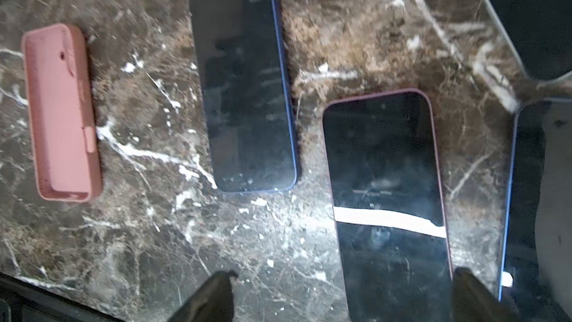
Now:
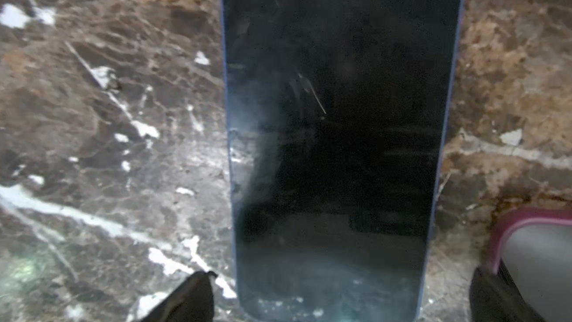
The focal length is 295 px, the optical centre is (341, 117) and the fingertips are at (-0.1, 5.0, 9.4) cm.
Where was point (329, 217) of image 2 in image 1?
[246, 124]
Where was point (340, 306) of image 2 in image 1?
[259, 175]
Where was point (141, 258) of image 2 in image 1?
[176, 172]
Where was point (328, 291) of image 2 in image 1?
[252, 166]
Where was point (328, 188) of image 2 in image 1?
[242, 108]
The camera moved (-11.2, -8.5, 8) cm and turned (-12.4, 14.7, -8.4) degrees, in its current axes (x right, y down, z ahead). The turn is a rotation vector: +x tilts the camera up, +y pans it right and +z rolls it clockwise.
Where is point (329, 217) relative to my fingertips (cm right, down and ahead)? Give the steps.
In image 1: (246, 124)
Lens distortion: small
With the camera's turn undone = (246, 124) rotated by (12.4, -14.7, 8.4) degrees = (154, 33)
Shift in y = 33 - 217 = -184 px
Pixels from centre = 33 - 117 = -84 px
Depth = (focal length * move down - pixels from centre * move ahead) / shift = (295 * (-8.5) - (-84) * 8) / (-184) = (-2507.5 - (-672)) / (-184) = -1835.5 / (-184) = 10.0 cm
Right of the camera ~ -0.4 cm
Down from the camera ~ 3.2 cm
From the fingertips = (right, down, depth) - fingertips = (-0.4, 3.2, 10.0) - (-0.1, 5.0, 9.4) = (-0.3, -1.8, 0.6) cm
If I closed now, would that point be between the fingertips? maybe
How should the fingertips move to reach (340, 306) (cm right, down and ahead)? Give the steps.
In image 1: (259, 175)
Lens distortion: small
With the camera's turn undone = (259, 175) rotated by (12.4, -14.7, 8.4) degrees = (167, 93)
Shift in y = 93 - 306 = -213 px
Pixels from centre = 93 - 117 = -24 px
Depth = (focal length * move down - pixels from centre * move ahead) / shift = (295 * (-8.5) - (-24) * 8) / (-213) = (-2507.5 - (-192)) / (-213) = -2315.5 / (-213) = 10.9 cm
Right of the camera ~ -0.1 cm
Down from the camera ~ 6.6 cm
From the fingertips = (right, down, depth) - fingertips = (-0.1, 6.6, 10.9) - (-0.1, 5.0, 9.4) = (0.0, 1.6, 1.5) cm
If I closed now, would that point be between the fingertips? no
